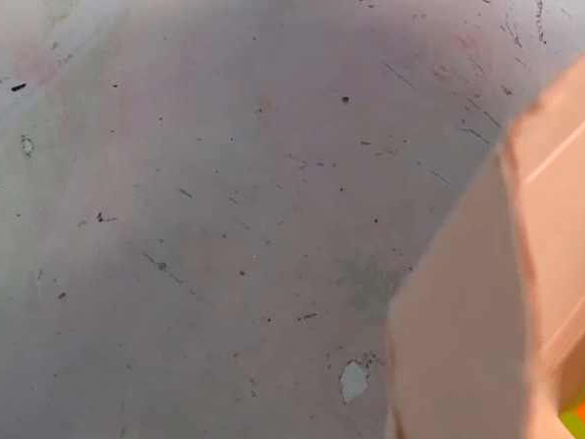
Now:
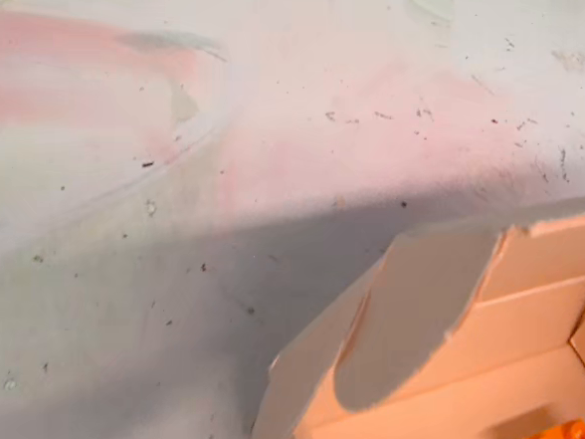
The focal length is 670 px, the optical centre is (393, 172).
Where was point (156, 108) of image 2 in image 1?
[24, 5]
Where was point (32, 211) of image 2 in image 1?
out of view
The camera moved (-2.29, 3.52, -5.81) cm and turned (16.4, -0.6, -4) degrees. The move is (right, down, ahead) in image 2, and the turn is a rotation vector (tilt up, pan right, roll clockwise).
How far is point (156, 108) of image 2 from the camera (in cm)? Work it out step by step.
Match in image 1: (24, 5)
Lens distortion: small, but non-square pixels can throw off triangulation
Depth ≈ 32.7 cm
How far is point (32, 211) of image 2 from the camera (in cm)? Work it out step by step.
Match in image 1: out of view, so can't triangulate
Depth ≈ 27.1 cm
